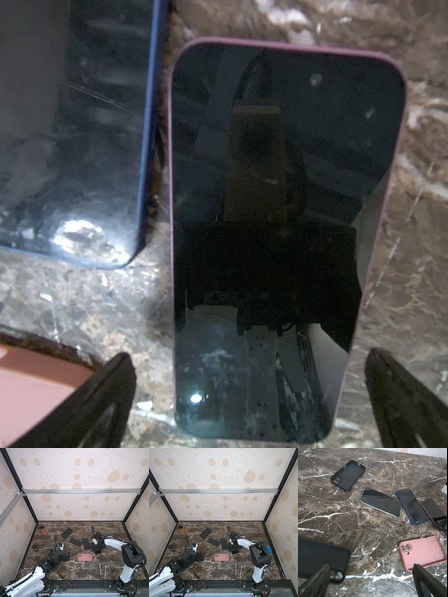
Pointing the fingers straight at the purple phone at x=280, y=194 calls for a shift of 11 mm to the right and 58 mm up.
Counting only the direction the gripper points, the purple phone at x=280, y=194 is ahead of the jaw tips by 16 mm.
